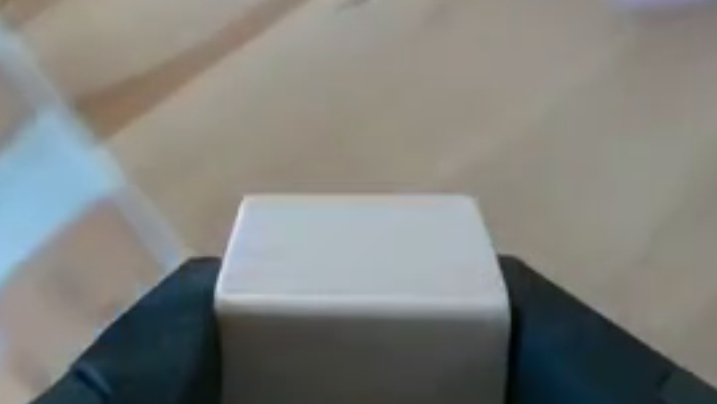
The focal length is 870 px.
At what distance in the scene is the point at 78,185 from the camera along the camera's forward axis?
0.31m

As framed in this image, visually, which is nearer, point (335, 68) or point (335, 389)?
point (335, 389)

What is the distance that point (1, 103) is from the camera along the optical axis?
304 millimetres

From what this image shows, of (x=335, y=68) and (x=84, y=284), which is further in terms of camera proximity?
(x=335, y=68)

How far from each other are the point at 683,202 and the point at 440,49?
107 millimetres

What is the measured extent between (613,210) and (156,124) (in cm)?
17.5

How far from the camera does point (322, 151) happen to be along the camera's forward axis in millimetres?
328

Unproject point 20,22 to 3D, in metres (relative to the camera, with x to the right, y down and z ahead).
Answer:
(-0.132, -0.070, 0.324)

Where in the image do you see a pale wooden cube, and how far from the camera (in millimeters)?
(365, 309), 89 millimeters

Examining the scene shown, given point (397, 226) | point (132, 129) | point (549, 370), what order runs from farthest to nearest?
point (132, 129)
point (397, 226)
point (549, 370)

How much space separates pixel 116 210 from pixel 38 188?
0.04 m

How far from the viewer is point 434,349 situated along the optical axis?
90 mm

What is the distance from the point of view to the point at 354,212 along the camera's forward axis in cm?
10.9

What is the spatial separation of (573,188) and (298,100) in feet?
0.36

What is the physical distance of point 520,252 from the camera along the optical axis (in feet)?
1.08

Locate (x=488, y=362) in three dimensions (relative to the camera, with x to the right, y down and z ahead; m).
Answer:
(0.013, 0.016, 0.092)

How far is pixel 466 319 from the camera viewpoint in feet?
0.29

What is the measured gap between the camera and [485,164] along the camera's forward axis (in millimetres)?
333
